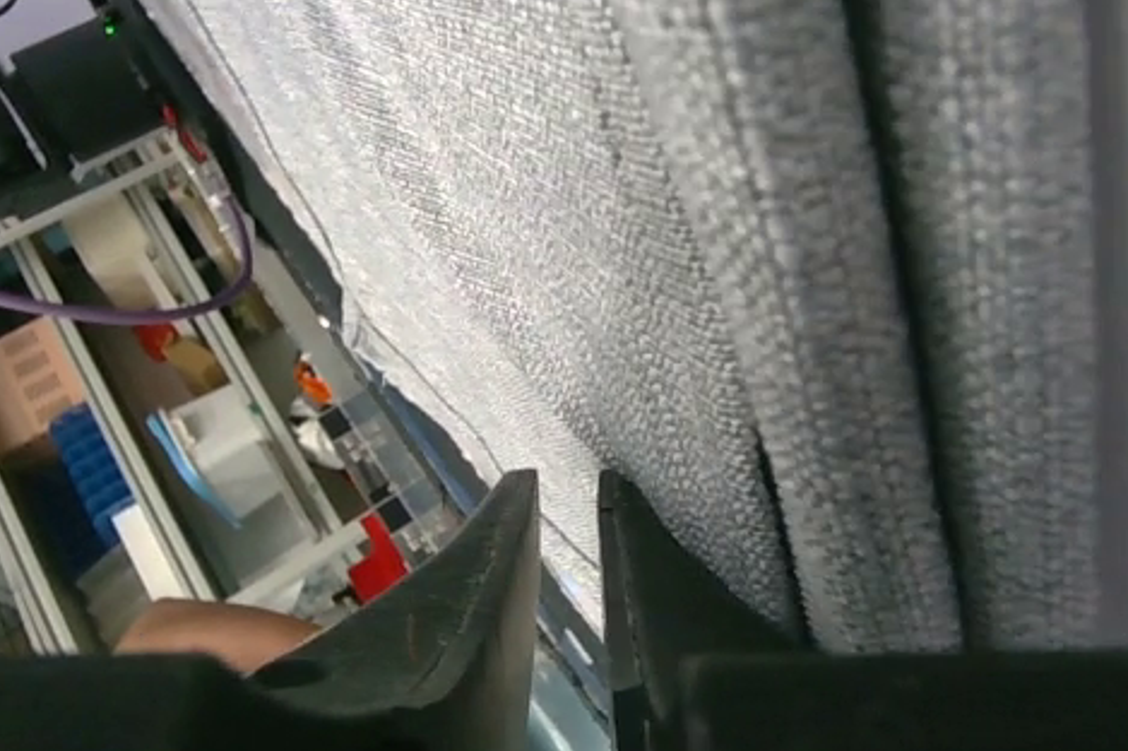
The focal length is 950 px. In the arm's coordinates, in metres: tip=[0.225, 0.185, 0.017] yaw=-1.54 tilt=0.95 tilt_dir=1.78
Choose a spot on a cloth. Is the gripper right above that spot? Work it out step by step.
Cloth: pixel (523, 32)
Where the gripper would land: (598, 473)
Error right in the picture ≈ -0.010 m
Error up in the picture ≈ 0.079 m
Picture right, in the arm's axes = (cos(yaw), sin(yaw)) = (cos(-1.54), sin(-1.54)) = (0.031, -1.000)
Picture up, in the arm's axes = (-sin(yaw), cos(yaw)) = (1.000, 0.031)
Move = error right * picture right + error up * picture up = -0.010 * (0.031, -1.000) + 0.079 * (1.000, 0.031) = (0.079, 0.012) m
New position = tip + move = (0.225, 0.185) + (0.079, 0.012) = (0.304, 0.197) m
Distance to move = sqrt(0.079^2 + 0.012^2) = 0.080 m
Lined up (within 0.02 m)? 0.080 >= 0.02, so no
